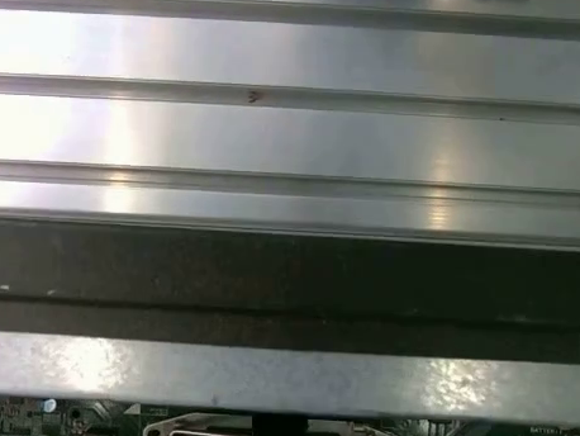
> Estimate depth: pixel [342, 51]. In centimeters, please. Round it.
24
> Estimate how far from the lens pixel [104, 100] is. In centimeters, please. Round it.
23
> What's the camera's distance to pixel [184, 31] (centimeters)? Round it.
23
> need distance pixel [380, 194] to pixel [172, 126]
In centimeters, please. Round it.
10
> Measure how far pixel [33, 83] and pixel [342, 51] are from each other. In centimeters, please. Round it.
14
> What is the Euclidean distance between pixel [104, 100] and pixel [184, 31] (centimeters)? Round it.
5
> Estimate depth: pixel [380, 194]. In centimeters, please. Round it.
24
